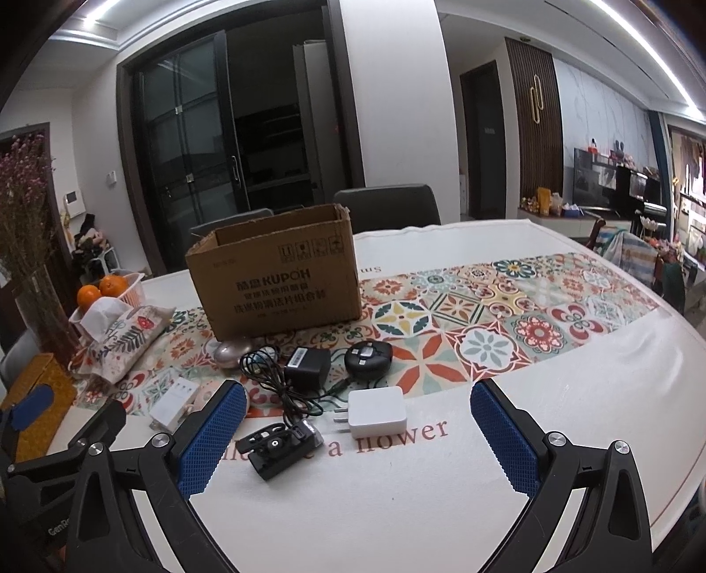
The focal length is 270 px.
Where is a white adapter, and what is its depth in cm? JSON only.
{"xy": [376, 412], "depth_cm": 23.6}
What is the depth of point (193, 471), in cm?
6.1
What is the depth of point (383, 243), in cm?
69.0
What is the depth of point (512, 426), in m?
0.07
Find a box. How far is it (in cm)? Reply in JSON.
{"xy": [285, 271], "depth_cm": 34.5}
